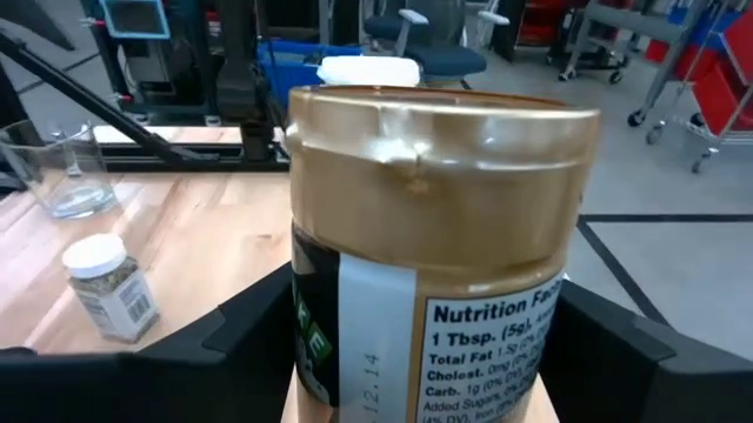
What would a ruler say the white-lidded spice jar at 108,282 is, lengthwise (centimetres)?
11.2 centimetres
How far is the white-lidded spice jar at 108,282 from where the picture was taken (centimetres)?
34.2 centimetres
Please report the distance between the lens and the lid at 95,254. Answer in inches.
13.2 inches
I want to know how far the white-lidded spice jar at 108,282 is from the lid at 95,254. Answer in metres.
0.028 metres
